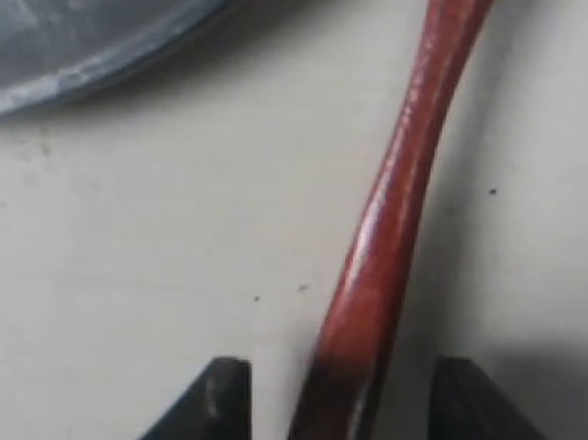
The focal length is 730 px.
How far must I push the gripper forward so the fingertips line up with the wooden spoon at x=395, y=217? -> roughly 9 millimetres
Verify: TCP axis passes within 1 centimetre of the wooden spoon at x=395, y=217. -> no
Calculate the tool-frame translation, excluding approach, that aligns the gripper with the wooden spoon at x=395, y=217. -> right 8 millimetres / up 30 millimetres
